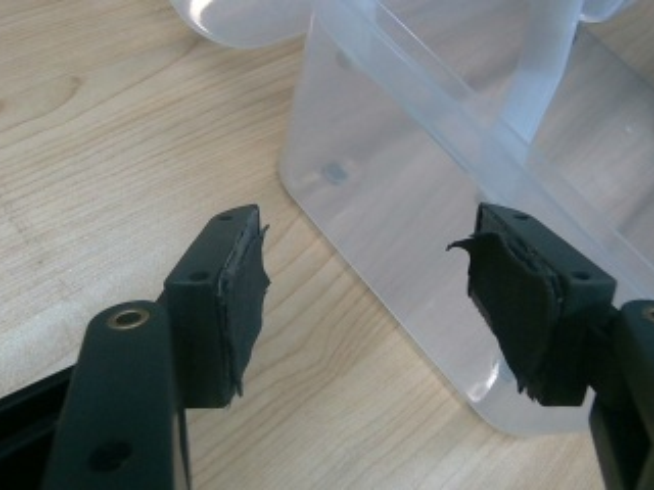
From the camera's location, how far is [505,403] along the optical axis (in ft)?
0.568

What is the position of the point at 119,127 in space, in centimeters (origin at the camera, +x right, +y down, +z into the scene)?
(-9.4, -5.3, 20.2)

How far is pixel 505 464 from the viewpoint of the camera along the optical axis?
0.176 meters

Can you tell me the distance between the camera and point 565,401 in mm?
82

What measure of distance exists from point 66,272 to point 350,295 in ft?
0.367

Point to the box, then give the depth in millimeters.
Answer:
(393, 205), 163 millimeters

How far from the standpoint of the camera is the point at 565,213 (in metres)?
0.097

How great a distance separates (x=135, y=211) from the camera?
186 millimetres

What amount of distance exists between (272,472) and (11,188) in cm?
14.9

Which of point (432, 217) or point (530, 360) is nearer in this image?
point (530, 360)

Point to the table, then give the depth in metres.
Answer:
[56, 184], 0.183 metres

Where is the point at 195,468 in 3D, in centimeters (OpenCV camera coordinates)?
(-4.4, 7.5, 15.0)

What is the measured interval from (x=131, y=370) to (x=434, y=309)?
138mm

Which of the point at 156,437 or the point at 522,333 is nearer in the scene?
the point at 156,437

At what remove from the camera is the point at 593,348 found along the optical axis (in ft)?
0.247

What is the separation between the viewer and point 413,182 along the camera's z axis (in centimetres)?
15.0

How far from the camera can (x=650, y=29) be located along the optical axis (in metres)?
0.379

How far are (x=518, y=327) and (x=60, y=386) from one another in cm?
8.2

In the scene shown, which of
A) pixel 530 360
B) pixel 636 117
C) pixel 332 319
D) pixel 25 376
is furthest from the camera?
pixel 636 117
